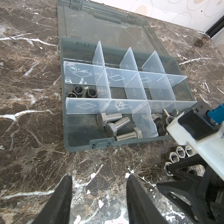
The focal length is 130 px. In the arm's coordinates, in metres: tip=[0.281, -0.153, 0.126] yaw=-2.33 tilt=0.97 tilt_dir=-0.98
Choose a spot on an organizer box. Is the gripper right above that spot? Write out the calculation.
Organizer box: pixel (65, 124)
Spot straight below the gripper: (74, 182)
Error right in the picture ≈ -0.025 m
Error up in the picture ≈ 0.069 m
Picture right, in the arm's axes = (cos(yaw), sin(yaw)) = (cos(-2.33), sin(-2.33)) = (-0.688, -0.725)
Picture up, in the arm's axes = (-sin(yaw), cos(yaw)) = (0.725, -0.688)
Move = error right × picture right + error up × picture up = -0.025 × (-0.688, -0.725) + 0.069 × (0.725, -0.688) = (0.067, -0.029) m
Target = tip + move = (0.281, -0.153) + (0.067, -0.029) = (0.348, -0.182) m
Length of the move = √(0.067² + (-0.029)²) = 0.073 m
Lined up (within 0.02 m)? 0.073 ≥ 0.02, so no
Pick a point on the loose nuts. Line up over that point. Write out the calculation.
Loose nuts: pixel (180, 152)
Spot straight below the gripper: (74, 182)
Error right in the picture ≈ 0.226 m
Error up in the picture ≈ 0.051 m
Picture right, in the arm's axes = (cos(yaw), sin(yaw)) = (cos(-2.33), sin(-2.33)) = (-0.688, -0.725)
Picture up, in the arm's axes = (-sin(yaw), cos(yaw)) = (0.725, -0.688)
Move = error right × picture right + error up × picture up = 0.226 × (-0.688, -0.725) + 0.051 × (0.725, -0.688) = (-0.119, -0.199) m
Target = tip + move = (0.281, -0.153) + (-0.119, -0.199) = (0.162, -0.352) m
Length of the move = √((-0.119)² + (-0.199)²) = 0.232 m
Lined up to begin with (within 0.02 m)? 0.232 ≥ 0.02, so no
